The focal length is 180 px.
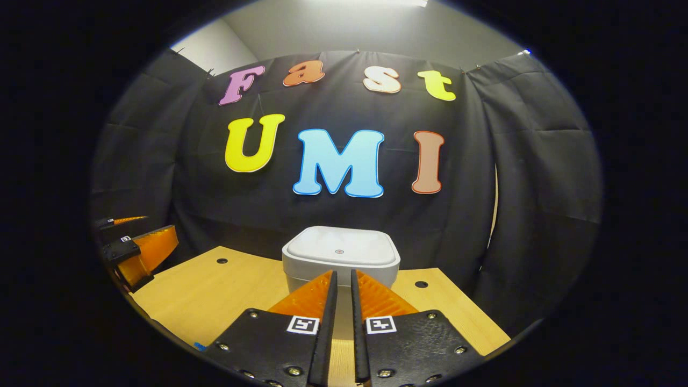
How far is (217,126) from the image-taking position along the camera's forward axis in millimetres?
627

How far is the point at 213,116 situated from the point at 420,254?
4.437ft

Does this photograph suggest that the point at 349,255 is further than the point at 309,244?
No

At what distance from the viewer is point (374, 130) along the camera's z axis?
63.1 cm

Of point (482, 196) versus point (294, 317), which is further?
point (482, 196)

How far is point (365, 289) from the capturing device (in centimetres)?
10.7

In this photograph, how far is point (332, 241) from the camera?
33.9 cm

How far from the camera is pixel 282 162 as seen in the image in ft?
2.13

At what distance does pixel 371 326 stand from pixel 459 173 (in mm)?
810

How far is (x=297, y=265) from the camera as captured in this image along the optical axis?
9.56 inches

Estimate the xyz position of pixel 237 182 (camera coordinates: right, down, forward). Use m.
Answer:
(-0.485, -0.081, 0.654)

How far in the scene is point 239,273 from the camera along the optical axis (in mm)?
535

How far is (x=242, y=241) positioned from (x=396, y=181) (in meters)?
0.78

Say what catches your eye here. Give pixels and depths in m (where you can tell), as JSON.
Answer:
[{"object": "garbage bin", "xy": [341, 259], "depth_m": 0.250}, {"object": "wooden table", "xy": [215, 295]}]

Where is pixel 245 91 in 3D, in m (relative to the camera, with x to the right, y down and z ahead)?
(-0.540, -0.659, 0.629)

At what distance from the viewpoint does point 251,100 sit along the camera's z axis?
0.64 meters

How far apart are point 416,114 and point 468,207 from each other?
1.764 feet
